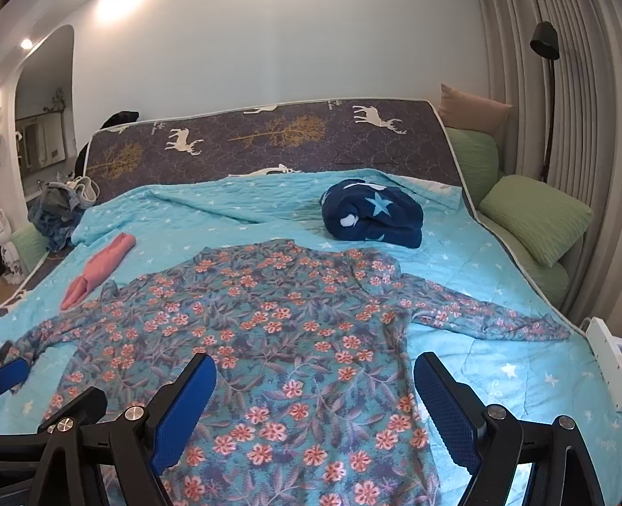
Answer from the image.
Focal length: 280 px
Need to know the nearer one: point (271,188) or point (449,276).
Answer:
Point (449,276)
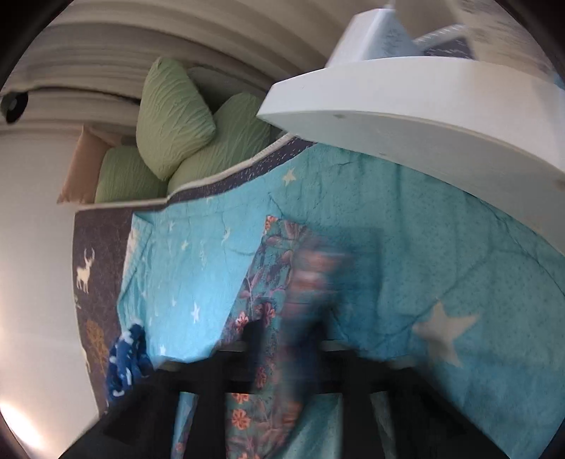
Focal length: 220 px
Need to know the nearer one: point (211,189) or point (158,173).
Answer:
Point (211,189)
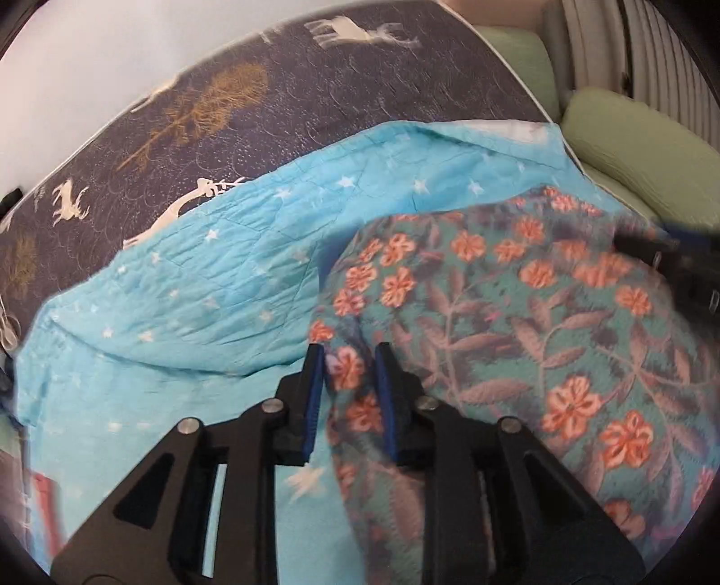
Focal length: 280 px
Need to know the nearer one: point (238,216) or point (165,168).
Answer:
Point (238,216)
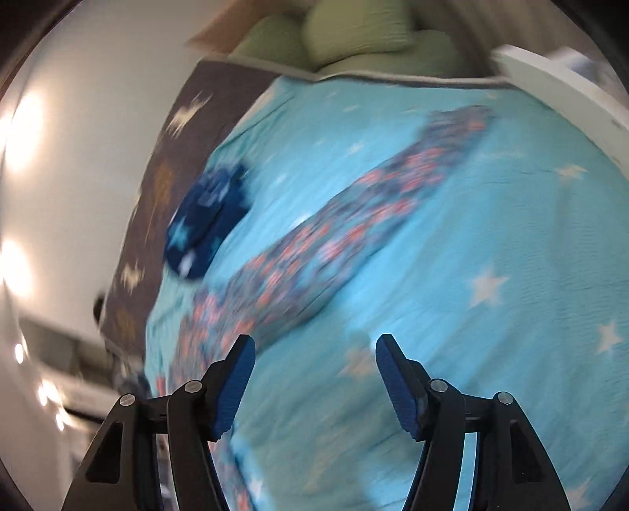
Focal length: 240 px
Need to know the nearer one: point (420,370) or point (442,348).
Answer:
Point (420,370)
